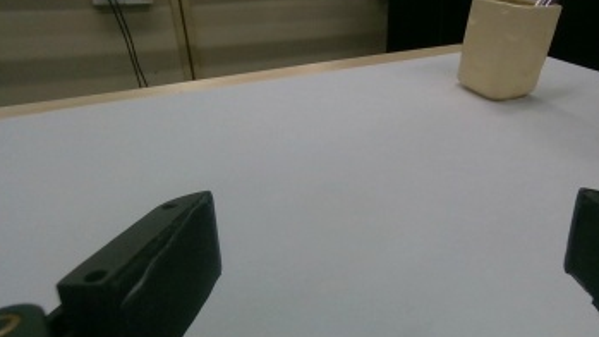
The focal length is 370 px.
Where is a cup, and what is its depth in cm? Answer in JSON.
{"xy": [508, 45], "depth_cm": 41.6}
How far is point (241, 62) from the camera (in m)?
1.525
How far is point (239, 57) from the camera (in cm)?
151.1
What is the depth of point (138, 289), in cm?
6.1
